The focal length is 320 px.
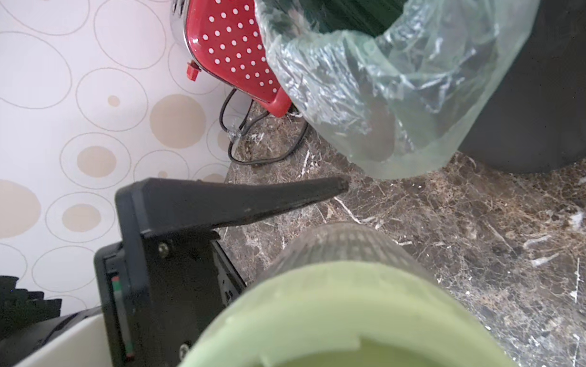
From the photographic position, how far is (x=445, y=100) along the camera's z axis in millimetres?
90

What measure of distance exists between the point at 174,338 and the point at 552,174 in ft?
1.03

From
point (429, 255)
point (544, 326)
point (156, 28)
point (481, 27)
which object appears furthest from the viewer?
point (156, 28)

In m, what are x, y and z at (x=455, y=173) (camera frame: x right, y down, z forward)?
(0.178, -0.010, 0.326)

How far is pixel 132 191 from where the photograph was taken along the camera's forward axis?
128 mm

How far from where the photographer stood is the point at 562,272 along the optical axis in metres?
0.24

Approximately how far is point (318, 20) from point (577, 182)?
24.9 centimetres

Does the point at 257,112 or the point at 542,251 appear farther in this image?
the point at 257,112

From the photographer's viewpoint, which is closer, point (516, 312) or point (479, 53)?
point (479, 53)

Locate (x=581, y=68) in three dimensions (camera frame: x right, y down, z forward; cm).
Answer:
(13.7, -5.1, 13.4)

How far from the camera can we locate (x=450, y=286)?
0.31m

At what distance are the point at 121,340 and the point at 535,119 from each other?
22.8cm

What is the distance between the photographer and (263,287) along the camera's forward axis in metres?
0.06

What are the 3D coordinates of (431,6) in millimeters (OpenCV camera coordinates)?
(42, -49, 92)

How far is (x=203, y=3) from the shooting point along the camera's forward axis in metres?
0.47

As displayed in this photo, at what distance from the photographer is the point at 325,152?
49.8 centimetres

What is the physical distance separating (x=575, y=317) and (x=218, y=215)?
29.1 cm

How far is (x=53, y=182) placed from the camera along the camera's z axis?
25.48 inches

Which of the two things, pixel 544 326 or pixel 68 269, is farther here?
pixel 68 269

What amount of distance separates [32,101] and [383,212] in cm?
57.6

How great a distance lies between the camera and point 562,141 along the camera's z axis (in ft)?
0.66

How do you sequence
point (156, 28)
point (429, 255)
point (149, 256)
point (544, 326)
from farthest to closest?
point (156, 28), point (429, 255), point (544, 326), point (149, 256)

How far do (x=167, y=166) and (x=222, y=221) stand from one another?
648 mm
